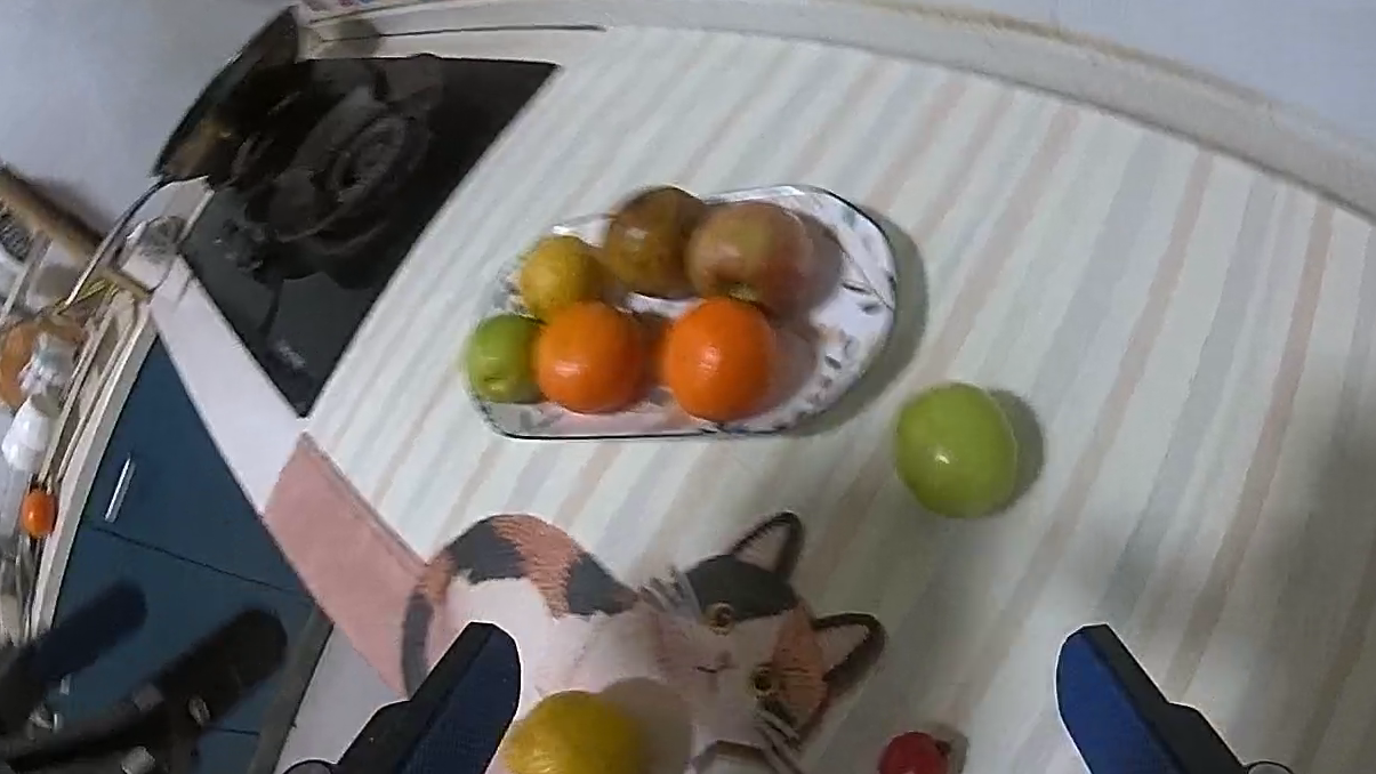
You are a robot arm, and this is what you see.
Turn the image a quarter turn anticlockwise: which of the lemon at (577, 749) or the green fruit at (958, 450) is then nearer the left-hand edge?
the green fruit

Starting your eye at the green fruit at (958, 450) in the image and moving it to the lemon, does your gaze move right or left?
left

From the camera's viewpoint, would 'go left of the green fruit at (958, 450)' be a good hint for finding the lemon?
yes

